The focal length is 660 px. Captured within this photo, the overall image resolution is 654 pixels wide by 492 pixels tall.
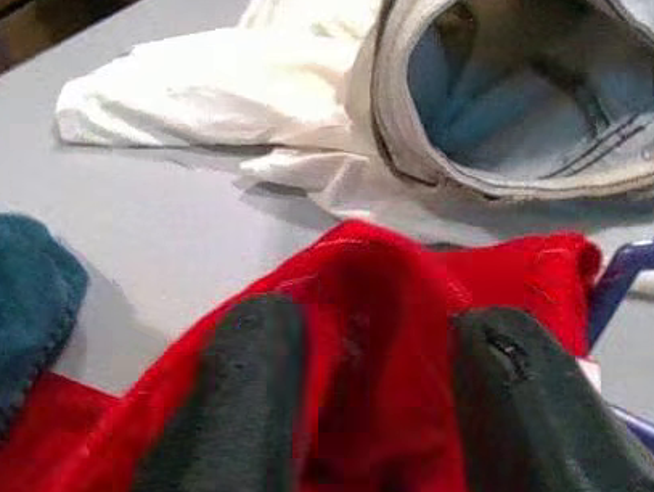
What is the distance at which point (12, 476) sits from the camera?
0.841 feet

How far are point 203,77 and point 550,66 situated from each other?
24.6 cm

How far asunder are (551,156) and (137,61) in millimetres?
335

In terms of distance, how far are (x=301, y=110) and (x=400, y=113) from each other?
0.519 ft

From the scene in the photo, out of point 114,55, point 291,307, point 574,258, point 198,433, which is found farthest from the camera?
point 114,55

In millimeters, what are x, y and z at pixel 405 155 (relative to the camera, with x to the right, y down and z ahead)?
(36, -41, 298)

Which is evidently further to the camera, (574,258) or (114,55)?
(114,55)

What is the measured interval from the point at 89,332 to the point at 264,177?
0.145m

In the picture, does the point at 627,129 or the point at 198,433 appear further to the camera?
the point at 627,129

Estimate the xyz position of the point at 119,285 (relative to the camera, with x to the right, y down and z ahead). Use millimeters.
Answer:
(-119, 23, 374)

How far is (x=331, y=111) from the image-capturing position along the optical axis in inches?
16.68

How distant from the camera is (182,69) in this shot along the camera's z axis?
1.621 ft

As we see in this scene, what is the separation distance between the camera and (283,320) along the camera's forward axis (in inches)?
3.36

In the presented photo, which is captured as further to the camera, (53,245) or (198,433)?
(53,245)

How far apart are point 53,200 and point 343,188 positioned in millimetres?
207

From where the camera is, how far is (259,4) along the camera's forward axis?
61.4 cm

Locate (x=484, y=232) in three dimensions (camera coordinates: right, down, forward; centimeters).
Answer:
(8.1, -0.7, 33.5)

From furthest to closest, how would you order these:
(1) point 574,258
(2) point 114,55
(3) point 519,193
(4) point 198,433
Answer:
(2) point 114,55, (3) point 519,193, (1) point 574,258, (4) point 198,433

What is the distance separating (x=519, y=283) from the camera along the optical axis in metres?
0.141

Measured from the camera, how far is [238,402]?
66 millimetres

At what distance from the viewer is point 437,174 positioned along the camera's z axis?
12.25 inches

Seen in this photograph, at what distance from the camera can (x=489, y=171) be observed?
340 mm

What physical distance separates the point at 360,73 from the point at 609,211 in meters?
0.143
